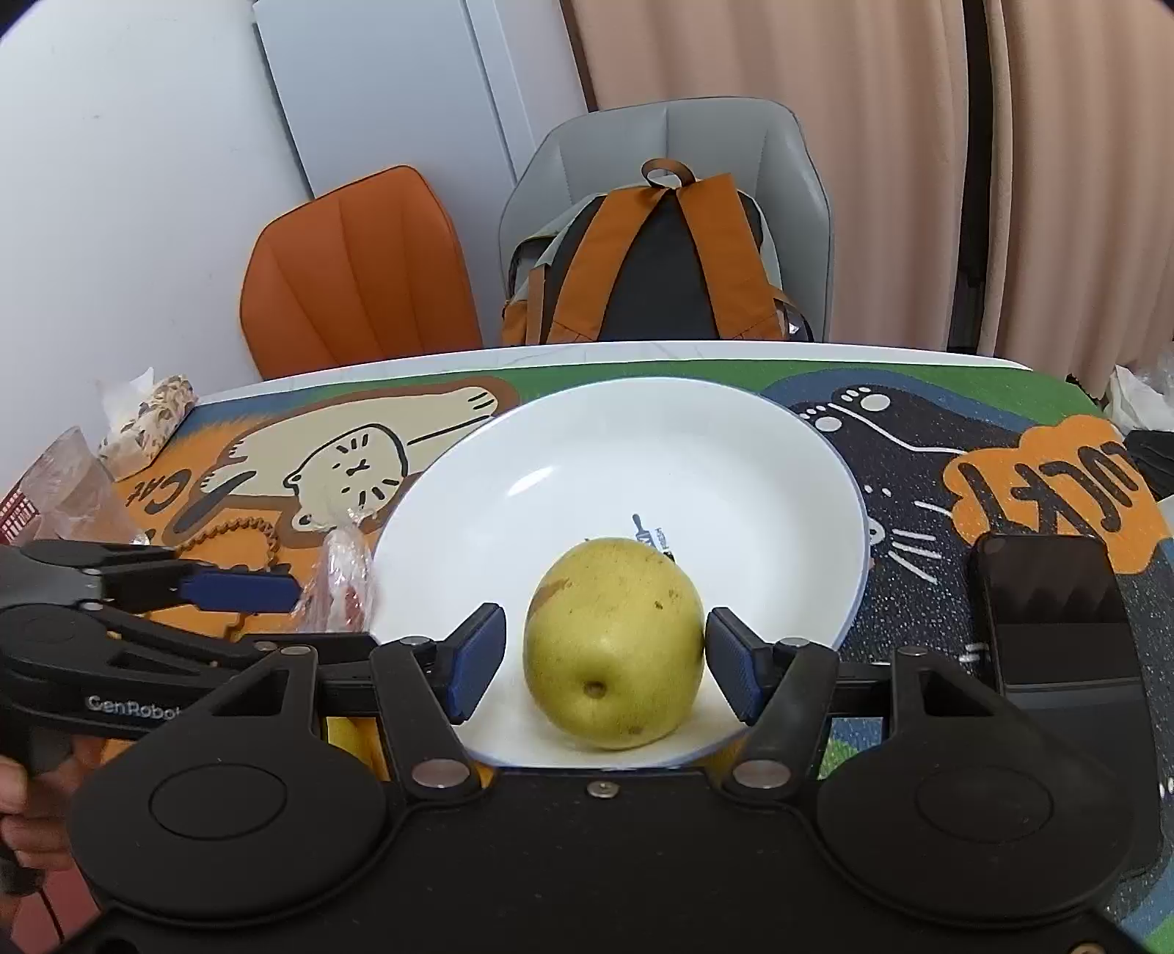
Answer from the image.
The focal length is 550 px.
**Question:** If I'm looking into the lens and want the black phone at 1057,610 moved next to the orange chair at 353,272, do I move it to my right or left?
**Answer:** right

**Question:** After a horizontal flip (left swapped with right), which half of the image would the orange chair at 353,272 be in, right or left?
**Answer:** right

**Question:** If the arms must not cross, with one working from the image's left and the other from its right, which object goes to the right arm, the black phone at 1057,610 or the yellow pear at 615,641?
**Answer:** the black phone

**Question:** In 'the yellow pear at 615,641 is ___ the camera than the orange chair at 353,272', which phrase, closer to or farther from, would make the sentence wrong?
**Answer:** farther from

